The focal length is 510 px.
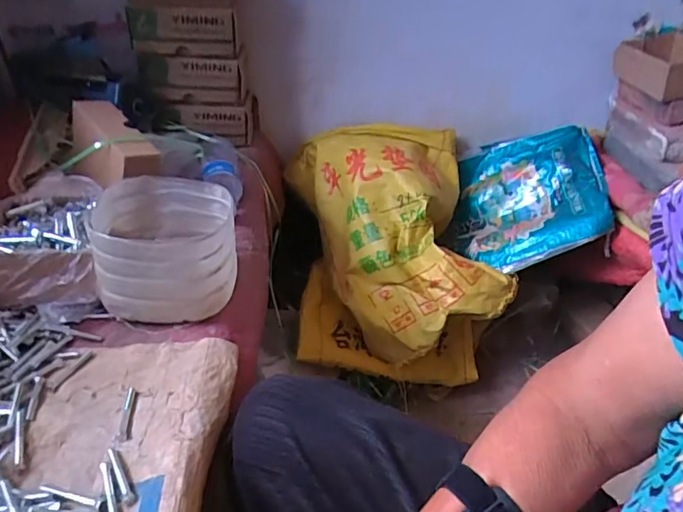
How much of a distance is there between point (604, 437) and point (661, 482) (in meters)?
0.059

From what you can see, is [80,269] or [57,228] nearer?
[80,269]

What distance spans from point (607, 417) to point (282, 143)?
3.646 feet

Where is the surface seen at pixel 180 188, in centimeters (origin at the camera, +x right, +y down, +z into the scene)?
(-20.2, -8.4, 63.7)

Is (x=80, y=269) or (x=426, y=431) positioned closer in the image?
(x=426, y=431)

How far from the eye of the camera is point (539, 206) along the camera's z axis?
39.99 inches

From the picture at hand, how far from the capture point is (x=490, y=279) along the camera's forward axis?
91.5cm

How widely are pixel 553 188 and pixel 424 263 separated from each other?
32.3cm

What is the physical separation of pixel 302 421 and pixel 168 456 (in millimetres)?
121

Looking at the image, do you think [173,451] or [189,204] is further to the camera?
[189,204]

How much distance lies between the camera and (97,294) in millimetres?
573

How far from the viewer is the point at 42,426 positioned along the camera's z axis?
1.525 ft

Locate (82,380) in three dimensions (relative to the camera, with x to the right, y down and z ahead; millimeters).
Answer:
(-260, 125, 510)

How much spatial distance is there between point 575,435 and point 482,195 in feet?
2.648

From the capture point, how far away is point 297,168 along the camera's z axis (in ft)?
3.663

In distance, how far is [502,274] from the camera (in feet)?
3.097

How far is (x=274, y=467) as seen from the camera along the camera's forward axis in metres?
0.438

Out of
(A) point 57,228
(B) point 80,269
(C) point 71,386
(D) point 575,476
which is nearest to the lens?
(D) point 575,476

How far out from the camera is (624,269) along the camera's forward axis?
0.966m

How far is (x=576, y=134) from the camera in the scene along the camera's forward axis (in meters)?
1.034

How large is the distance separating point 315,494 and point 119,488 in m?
0.161

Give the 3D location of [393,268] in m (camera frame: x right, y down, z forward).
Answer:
(0.096, 0.023, 0.944)

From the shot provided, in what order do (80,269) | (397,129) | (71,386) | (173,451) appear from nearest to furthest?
(173,451)
(71,386)
(80,269)
(397,129)
